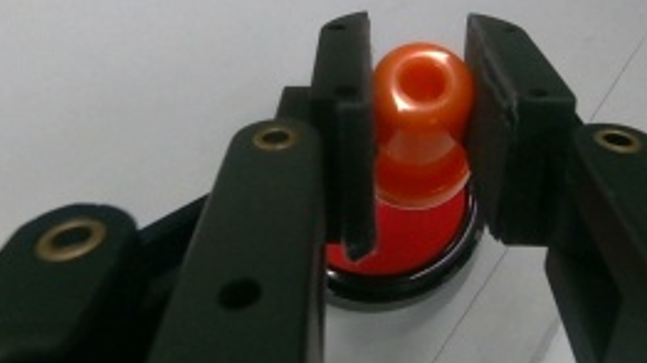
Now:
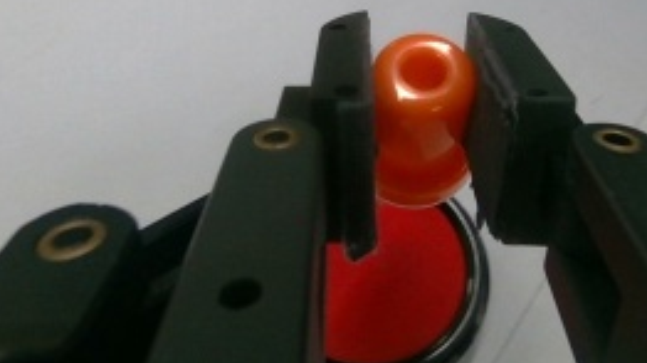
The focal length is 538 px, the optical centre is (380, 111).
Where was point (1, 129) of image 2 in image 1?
[13, 62]
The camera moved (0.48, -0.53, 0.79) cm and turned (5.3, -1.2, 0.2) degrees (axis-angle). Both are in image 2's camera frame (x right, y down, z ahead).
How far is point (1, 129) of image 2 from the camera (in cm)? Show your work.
Same point in image 1: (13, 62)
Lens distortion: small
Corrected for the turn = (13, 62) rotated by (-5.3, 1.2, -0.2) degrees = (31, 113)
Disparity in x = 31 - 1 = 30 px
Pixels from centre = 31 - 380 = -349 px
Depth = (focal length * move right - pixels from centre * move ahead) / disparity = (538 * 0.48 - (-349) * 0.79) / 30 = (258.24 - (-275.71)) / 30 = 533.95 / 30 = 17.8 cm
